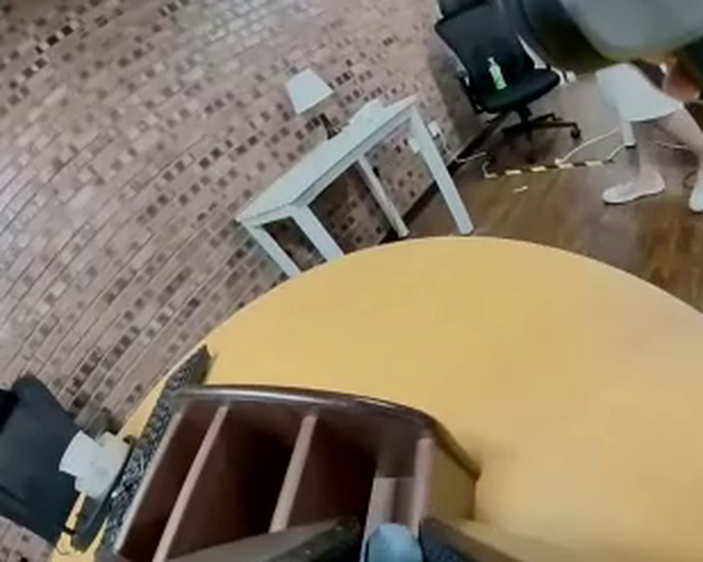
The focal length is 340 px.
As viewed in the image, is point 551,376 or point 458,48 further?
point 458,48

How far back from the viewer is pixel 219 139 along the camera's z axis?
1637mm

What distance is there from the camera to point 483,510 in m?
0.15

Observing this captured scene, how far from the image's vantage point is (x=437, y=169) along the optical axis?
1.71 meters

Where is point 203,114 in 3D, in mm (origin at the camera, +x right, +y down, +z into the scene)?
(-704, -810, 1584)

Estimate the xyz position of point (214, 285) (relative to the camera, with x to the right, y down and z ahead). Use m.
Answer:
(-0.662, 0.008, 1.646)

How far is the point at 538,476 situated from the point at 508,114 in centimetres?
338.4

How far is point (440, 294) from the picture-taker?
1.047 feet

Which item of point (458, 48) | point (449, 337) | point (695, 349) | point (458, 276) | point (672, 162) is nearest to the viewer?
point (695, 349)

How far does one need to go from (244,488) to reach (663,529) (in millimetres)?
212

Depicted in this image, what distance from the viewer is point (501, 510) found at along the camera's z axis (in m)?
0.14

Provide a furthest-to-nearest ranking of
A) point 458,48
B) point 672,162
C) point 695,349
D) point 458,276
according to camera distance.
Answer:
point 458,48
point 672,162
point 458,276
point 695,349

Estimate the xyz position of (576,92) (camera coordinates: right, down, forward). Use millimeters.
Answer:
(1936, -1795, 2631)

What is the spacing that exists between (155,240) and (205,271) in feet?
0.89

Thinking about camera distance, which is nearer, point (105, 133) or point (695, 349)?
point (695, 349)

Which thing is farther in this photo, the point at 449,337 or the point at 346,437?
the point at 449,337

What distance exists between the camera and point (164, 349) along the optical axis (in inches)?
59.24

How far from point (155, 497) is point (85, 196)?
161.1 centimetres

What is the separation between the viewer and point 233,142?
167.7 centimetres

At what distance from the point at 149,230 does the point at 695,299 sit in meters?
2.12

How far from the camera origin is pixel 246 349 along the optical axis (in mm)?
494

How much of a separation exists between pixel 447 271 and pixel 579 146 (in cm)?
221.5

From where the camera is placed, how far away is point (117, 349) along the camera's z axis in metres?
1.38
